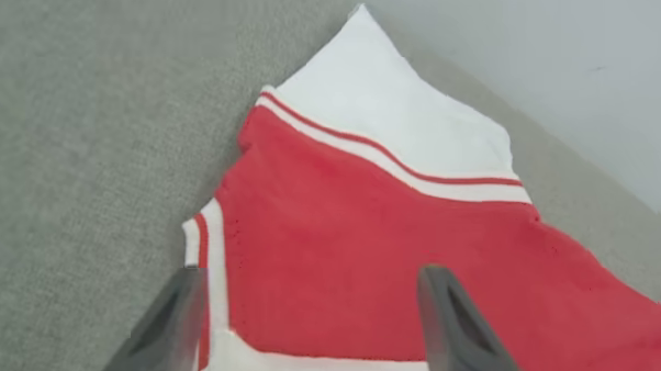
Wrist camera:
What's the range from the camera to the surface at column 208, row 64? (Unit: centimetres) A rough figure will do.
Depth: 22cm.
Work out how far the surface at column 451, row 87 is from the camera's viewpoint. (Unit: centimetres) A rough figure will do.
Somewhere near 34cm.
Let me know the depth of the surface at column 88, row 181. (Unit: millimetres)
The camera is 168mm from the surface at column 88, row 181.
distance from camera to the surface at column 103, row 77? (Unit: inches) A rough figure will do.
Its depth is about 7in.
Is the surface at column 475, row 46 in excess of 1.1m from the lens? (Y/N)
N
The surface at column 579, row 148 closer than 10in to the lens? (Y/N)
N
